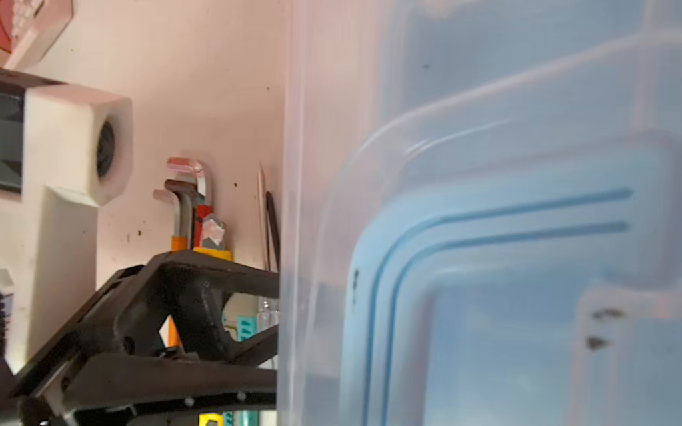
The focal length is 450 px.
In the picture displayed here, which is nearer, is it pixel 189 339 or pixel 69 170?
pixel 69 170

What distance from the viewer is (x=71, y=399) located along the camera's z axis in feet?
0.375

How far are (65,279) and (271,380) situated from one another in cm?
8.2

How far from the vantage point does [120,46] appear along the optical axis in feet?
1.354

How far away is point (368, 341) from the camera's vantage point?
0.096 m

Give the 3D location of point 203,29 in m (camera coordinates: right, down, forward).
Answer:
(-0.101, -0.122, 0.335)

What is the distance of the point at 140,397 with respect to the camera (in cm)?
11.9

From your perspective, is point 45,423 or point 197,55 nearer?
point 45,423

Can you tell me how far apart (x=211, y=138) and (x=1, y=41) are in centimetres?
51.3

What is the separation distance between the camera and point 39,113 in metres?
0.130

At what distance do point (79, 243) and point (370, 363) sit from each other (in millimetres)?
120

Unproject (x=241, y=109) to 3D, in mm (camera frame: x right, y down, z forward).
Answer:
(-68, -64, 307)

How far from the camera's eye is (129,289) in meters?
0.173

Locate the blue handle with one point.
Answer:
(496, 232)

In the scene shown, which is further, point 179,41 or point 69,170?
point 179,41

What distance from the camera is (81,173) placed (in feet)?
0.442

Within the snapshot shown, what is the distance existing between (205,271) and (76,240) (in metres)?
0.056

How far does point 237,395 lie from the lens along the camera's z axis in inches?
5.14
